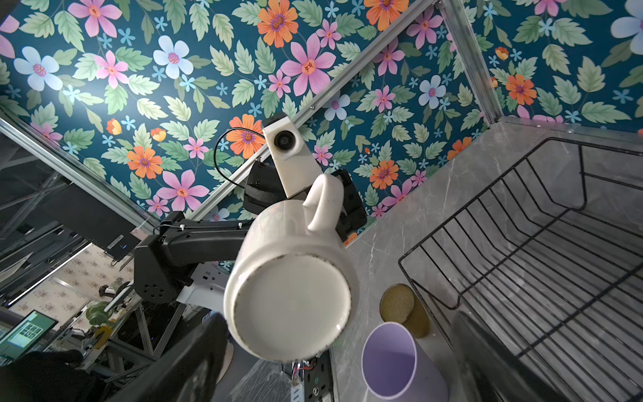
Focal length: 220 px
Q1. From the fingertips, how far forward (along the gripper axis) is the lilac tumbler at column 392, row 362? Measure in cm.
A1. Around 14.6 centimeters forward.

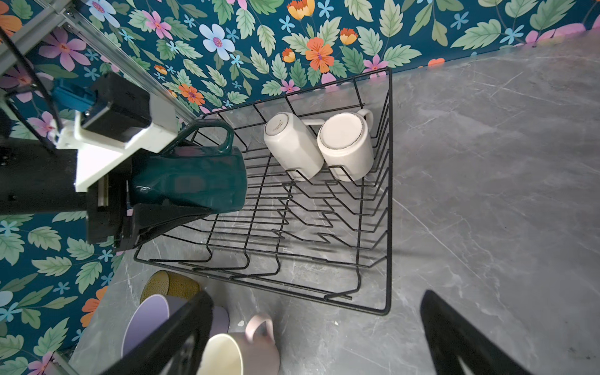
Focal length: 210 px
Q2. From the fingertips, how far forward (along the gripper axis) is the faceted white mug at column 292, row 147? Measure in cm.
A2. Around 27.4 centimeters forward.

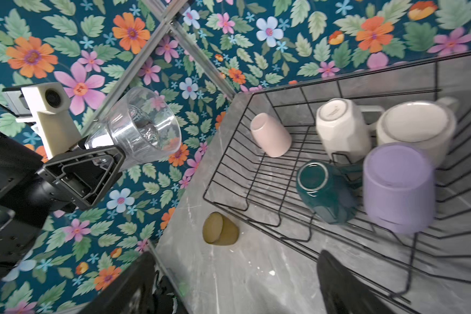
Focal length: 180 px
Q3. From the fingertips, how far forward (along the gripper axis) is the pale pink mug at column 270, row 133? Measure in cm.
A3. Around 36.4 centimeters forward.

